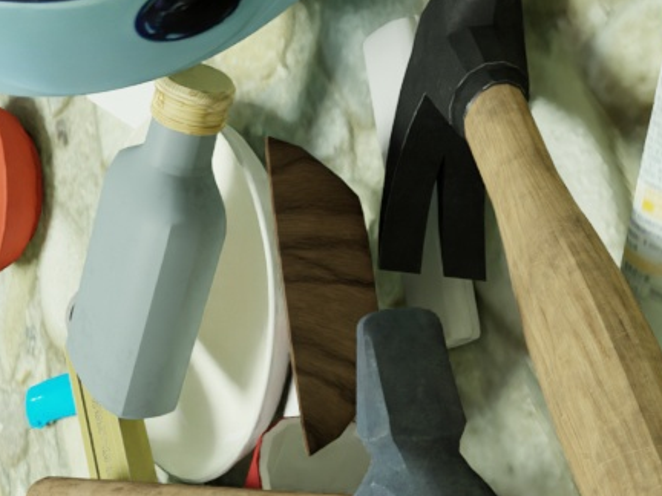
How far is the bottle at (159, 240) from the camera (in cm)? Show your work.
Edge pixels: (202, 64), (110, 413)
True size across the view ~ 16.3 cm
Size in the image = sqrt((202 - 110)**2 + (413 - 64)**2) = 361 px
Focal length ~ 1410 px
Depth = focal length * true size / size in the image = 1410 * 16.3 / 361 = 63.7 cm
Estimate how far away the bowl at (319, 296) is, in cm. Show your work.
Edge pixels: (283, 140), (322, 449)
True size across the view ~ 11.6 cm
Size in the image = sqrt((322 - 283)**2 + (449 - 140)**2) = 311 px
Depth = focal length * true size / size in the image = 1410 * 11.6 / 311 = 52.6 cm
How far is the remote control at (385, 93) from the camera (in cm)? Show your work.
Edge pixels: (378, 28), (452, 349)
True size across the view ~ 12.9 cm
Size in the image = sqrt((452 - 378)**2 + (349 - 28)**2) = 329 px
Depth = focal length * true size / size in the image = 1410 * 12.9 / 329 = 55.3 cm
